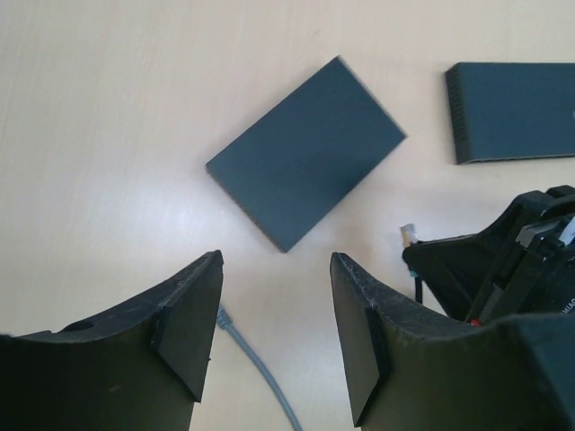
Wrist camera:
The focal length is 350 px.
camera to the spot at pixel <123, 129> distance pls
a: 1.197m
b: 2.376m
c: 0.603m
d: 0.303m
d
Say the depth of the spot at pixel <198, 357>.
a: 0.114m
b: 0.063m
a
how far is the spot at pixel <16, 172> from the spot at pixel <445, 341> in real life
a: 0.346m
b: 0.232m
a
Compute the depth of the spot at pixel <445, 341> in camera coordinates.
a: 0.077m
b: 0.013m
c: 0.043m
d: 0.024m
c
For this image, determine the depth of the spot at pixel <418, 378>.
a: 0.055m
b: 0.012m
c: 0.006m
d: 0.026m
a
